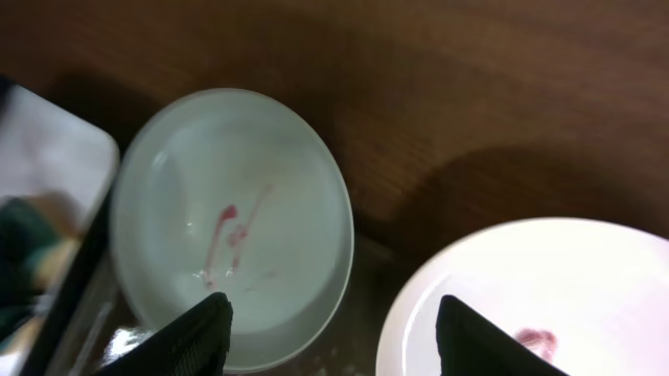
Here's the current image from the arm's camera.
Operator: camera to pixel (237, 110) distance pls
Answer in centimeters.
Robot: Pixel (237, 110) sits about 25.2 centimeters away.
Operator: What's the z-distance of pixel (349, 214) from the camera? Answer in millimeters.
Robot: Somewhere near 221 millimeters.
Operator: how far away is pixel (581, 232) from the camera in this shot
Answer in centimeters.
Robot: Roughly 17.7 centimeters from the viewpoint.
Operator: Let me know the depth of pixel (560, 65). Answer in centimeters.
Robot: Pixel (560, 65) sits about 22.2 centimeters away.
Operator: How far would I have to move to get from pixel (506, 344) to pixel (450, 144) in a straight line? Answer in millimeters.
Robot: My estimate is 183 millimeters.
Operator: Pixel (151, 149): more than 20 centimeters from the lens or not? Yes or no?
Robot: Yes
